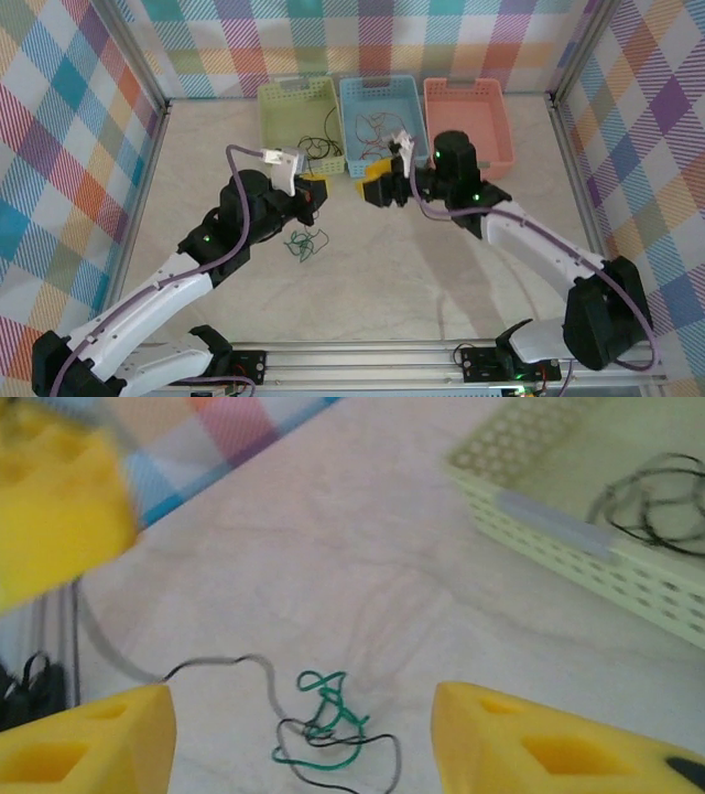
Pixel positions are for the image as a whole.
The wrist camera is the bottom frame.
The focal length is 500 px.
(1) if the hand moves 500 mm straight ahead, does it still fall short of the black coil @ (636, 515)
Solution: No
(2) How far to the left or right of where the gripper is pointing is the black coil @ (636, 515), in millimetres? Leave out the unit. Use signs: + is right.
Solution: 255
